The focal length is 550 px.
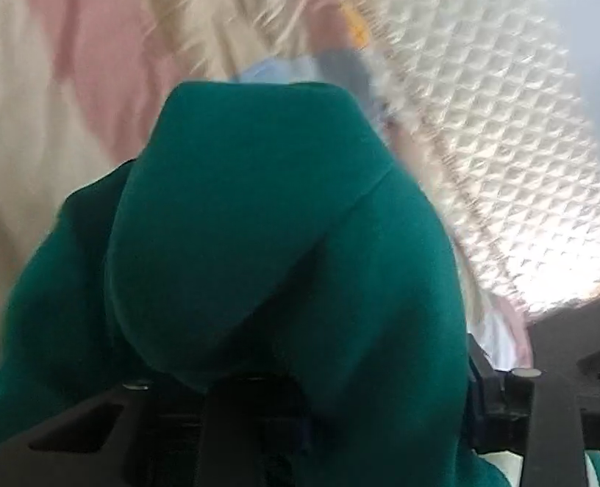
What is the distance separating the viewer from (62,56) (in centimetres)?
34.3

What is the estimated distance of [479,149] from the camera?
3.829 feet

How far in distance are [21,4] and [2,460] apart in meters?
0.34

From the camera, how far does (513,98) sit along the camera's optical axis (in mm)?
1099

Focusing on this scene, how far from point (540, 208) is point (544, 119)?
238 millimetres

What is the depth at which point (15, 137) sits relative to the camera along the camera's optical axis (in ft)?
0.91

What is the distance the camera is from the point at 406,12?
1.00 meters

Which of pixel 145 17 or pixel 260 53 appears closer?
pixel 145 17

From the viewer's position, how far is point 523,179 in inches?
47.62

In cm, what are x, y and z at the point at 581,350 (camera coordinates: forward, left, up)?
(162.0, -90.9, -36.3)

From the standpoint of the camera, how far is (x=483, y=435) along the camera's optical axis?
0.10 meters

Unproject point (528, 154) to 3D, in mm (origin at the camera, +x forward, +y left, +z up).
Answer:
(1174, -517, 204)

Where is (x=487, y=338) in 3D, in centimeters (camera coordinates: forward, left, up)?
(89.6, -31.7, -16.6)

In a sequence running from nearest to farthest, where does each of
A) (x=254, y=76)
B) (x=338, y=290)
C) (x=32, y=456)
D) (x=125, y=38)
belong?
(x=32, y=456)
(x=338, y=290)
(x=125, y=38)
(x=254, y=76)

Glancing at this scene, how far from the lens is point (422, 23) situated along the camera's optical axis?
1.02 m

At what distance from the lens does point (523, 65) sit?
105.6 cm

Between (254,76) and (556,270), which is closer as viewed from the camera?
(254,76)

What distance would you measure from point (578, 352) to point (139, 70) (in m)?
1.66

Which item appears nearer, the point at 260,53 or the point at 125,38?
the point at 125,38

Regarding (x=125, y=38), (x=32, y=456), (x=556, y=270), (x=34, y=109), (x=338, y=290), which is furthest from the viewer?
(x=556, y=270)

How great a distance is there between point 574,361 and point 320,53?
1.45 metres

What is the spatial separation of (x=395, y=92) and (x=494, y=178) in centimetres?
31.8
